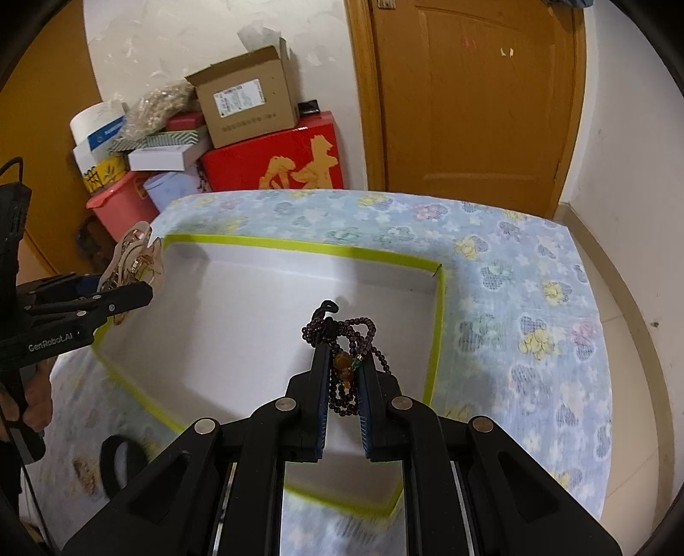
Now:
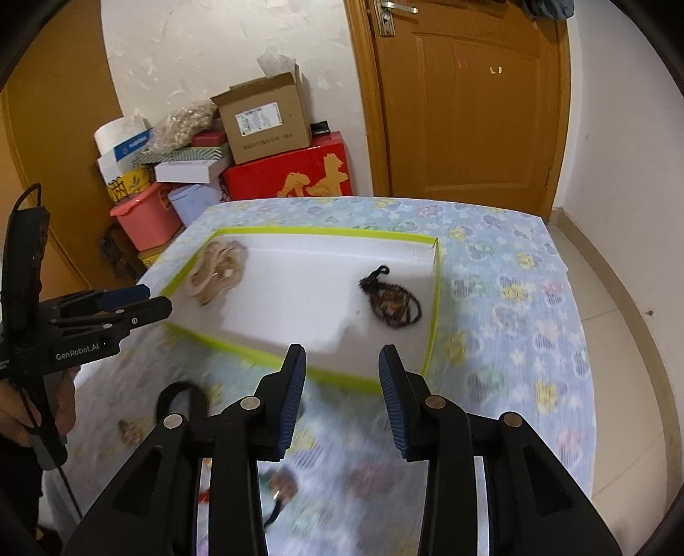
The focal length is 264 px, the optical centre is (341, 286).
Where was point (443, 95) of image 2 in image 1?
[448, 75]
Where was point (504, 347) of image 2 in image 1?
[516, 428]
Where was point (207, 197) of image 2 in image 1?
[183, 185]
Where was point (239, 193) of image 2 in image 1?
[218, 180]
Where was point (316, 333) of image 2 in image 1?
[263, 397]
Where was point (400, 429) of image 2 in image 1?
on the gripper
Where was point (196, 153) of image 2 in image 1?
[171, 138]
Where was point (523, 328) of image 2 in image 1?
[544, 398]
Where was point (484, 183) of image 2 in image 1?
[488, 173]
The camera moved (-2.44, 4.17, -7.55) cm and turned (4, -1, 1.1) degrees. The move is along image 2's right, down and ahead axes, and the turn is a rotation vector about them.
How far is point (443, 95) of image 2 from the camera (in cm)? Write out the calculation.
Match in image 1: (448, 75)
Lens distortion: too large to triangulate
Depth by eye ≈ 66.5 cm
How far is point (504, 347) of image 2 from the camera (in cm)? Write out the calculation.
Match in image 1: (516, 428)
Lens distortion: too large to triangulate
Depth by eye ≈ 18.3 cm
